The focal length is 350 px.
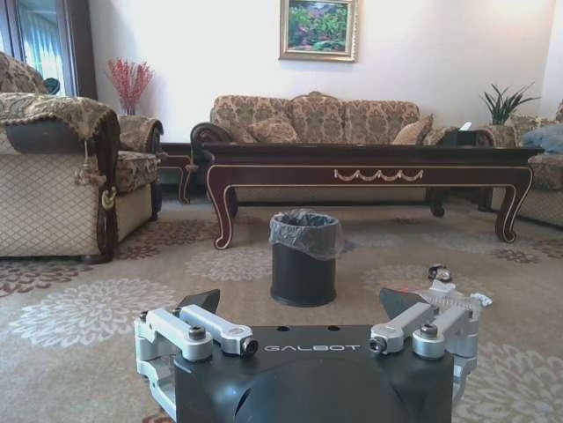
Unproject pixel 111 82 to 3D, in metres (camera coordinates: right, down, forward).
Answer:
(-1.685, -1.312, 3.369)

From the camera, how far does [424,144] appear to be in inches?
117.43

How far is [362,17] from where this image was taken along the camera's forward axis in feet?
11.455

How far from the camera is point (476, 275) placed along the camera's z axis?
1387 millimetres

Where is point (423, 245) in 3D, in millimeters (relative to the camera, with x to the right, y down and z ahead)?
(724, 149, 1790)

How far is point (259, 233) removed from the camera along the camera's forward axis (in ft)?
6.550

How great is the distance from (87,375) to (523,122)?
2.982m

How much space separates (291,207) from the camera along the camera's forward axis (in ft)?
9.056

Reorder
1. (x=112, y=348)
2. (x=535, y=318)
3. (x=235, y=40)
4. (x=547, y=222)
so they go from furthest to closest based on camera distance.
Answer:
1. (x=235, y=40)
2. (x=547, y=222)
3. (x=535, y=318)
4. (x=112, y=348)

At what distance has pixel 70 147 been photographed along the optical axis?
1.247 m

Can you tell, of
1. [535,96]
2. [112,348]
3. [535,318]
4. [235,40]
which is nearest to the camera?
[112,348]

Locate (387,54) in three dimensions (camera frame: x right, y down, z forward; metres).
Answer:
(1.080, -1.686, 3.587)

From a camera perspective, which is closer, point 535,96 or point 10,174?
point 10,174

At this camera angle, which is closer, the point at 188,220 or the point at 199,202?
the point at 188,220

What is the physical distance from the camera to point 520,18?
3.662 meters

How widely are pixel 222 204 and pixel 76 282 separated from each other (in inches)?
26.66

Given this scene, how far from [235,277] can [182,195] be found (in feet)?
5.646

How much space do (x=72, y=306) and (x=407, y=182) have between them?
4.937 feet

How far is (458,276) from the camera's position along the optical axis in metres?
1.374

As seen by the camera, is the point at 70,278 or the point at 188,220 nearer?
the point at 70,278

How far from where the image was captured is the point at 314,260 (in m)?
1.069

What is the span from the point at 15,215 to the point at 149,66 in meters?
2.526

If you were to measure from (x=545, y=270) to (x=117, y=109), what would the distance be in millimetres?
3601
